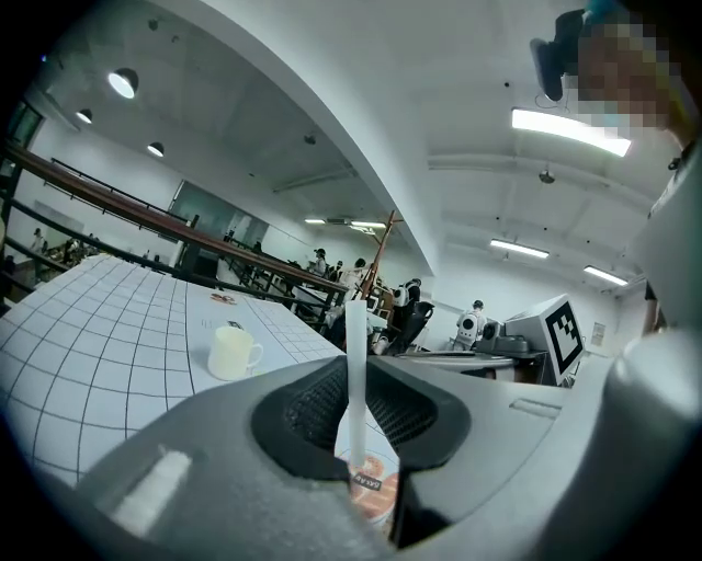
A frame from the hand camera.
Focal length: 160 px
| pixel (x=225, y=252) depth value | 67.8 centimeters. |
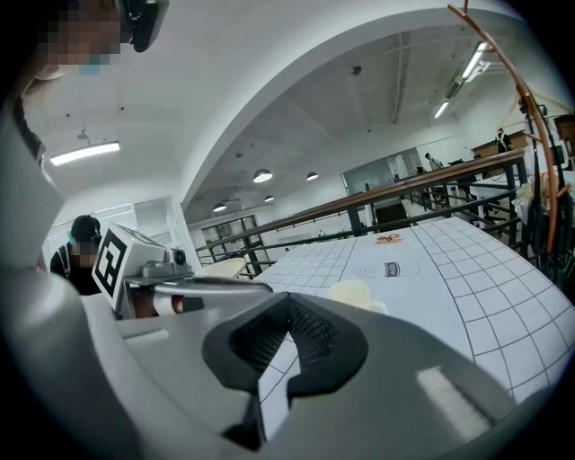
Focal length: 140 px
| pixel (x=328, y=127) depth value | 262.8 centimeters. |
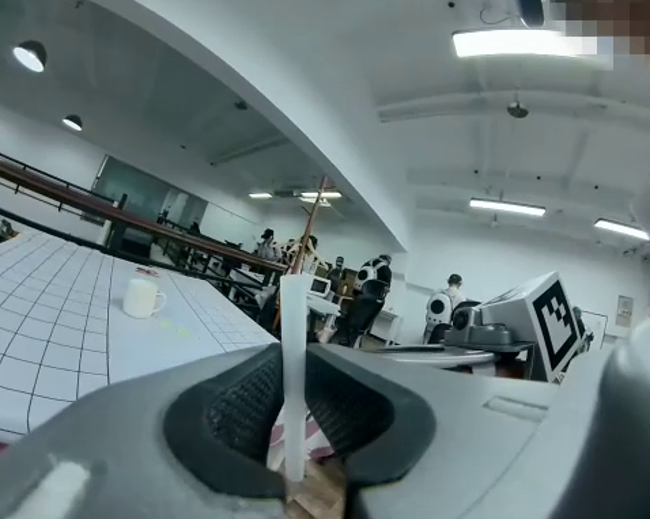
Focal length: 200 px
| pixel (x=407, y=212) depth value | 314.7 centimeters. |
